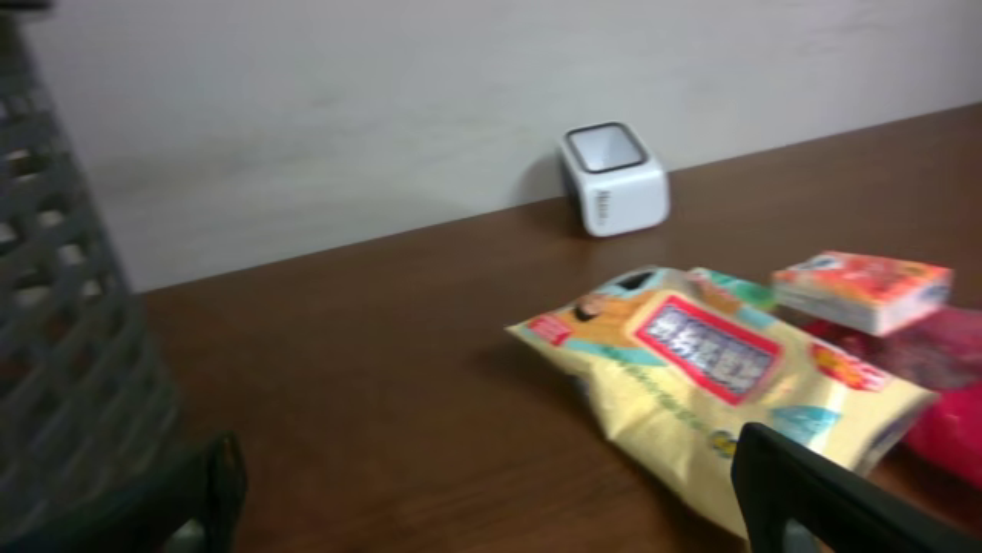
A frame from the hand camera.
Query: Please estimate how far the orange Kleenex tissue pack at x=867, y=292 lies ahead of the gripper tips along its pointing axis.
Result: 18.0 centimeters.
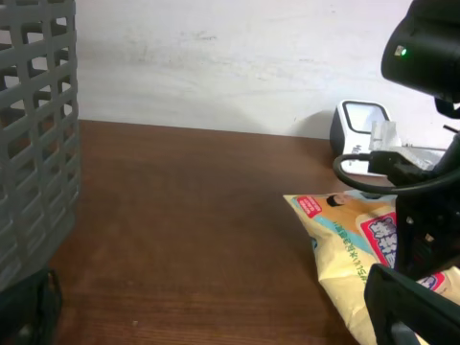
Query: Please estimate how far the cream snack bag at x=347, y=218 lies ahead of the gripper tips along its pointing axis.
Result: 19.5 centimeters.
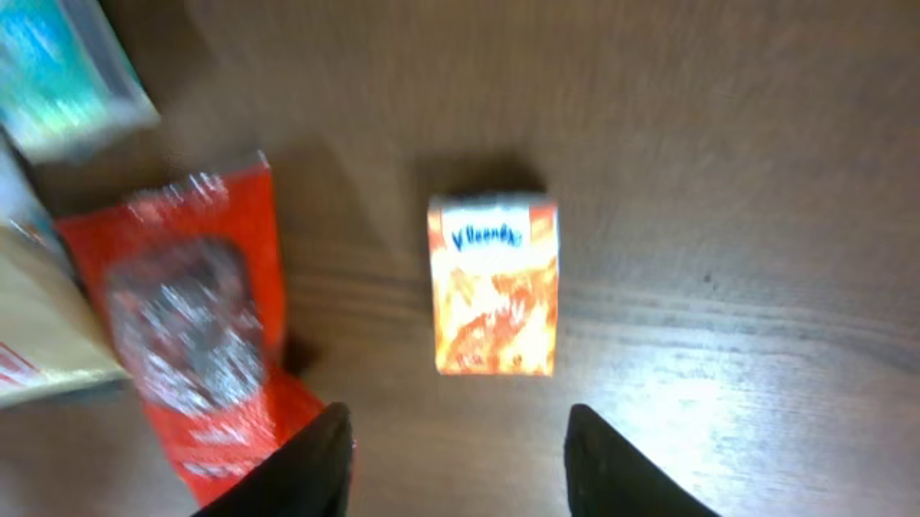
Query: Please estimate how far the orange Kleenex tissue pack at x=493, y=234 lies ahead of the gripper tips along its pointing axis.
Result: 9.5 centimeters.
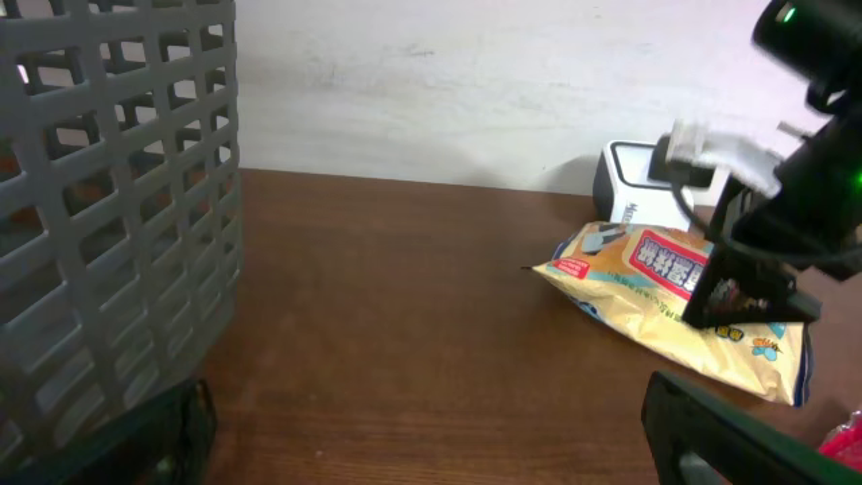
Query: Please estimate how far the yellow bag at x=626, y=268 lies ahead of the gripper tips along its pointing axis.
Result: 25.9 centimeters.
